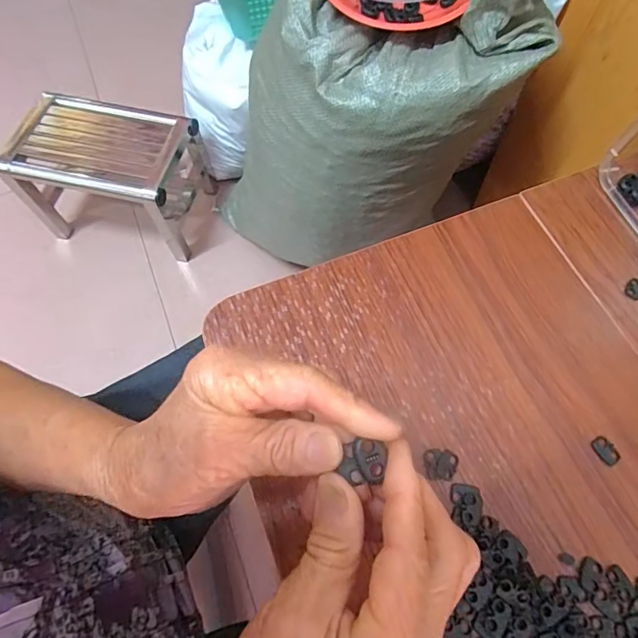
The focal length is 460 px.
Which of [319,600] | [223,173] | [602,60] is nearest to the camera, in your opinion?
[319,600]

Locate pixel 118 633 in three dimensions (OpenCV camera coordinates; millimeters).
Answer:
(-114, 181, 288)

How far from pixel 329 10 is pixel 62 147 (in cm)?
58.1

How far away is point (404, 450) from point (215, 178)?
93.3 centimetres

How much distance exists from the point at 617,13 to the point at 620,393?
515 millimetres

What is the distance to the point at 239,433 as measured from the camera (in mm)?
201

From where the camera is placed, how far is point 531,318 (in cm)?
34.7

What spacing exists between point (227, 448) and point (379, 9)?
534 millimetres

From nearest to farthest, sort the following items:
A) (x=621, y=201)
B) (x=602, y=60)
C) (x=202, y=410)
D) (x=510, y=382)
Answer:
(x=202, y=410)
(x=510, y=382)
(x=621, y=201)
(x=602, y=60)

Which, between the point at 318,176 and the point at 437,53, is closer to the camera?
the point at 437,53

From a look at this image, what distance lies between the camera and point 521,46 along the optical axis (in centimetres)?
48.0

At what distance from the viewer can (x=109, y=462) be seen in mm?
225

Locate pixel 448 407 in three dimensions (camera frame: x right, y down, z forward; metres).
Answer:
(0.092, 0.061, 0.319)

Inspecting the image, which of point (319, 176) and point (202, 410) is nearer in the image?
point (202, 410)

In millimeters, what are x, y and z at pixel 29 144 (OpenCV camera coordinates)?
(-515, -316, 845)

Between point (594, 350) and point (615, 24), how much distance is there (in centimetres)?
48.3

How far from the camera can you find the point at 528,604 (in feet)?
0.864

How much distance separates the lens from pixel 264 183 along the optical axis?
0.732 metres

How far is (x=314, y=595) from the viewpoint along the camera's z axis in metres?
0.179

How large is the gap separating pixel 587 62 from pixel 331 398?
0.664 metres

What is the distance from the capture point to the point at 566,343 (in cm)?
33.8

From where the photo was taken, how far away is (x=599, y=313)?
13.57 inches

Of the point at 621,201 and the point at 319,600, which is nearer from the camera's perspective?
the point at 319,600
